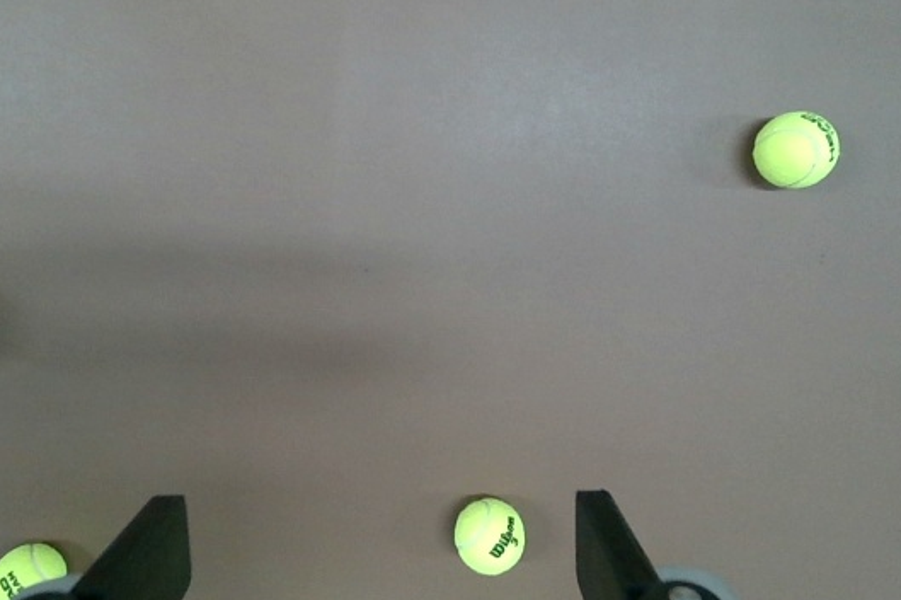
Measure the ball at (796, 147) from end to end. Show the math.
Actual size: about 6.5 cm
Edge pixels: (796, 111), (796, 188)
Size in the image = 188 - 111 = 77 px
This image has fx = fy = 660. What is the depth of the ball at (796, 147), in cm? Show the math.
Distance from the camera = focal length * actual size / size in the image = 660 * 6.5 / 77 = 55.7 cm
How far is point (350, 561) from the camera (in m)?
0.678
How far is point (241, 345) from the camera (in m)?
0.644
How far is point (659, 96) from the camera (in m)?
0.600
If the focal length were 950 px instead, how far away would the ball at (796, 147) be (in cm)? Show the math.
Distance from the camera = focal length * actual size / size in the image = 950 * 6.5 / 77 = 80.2 cm
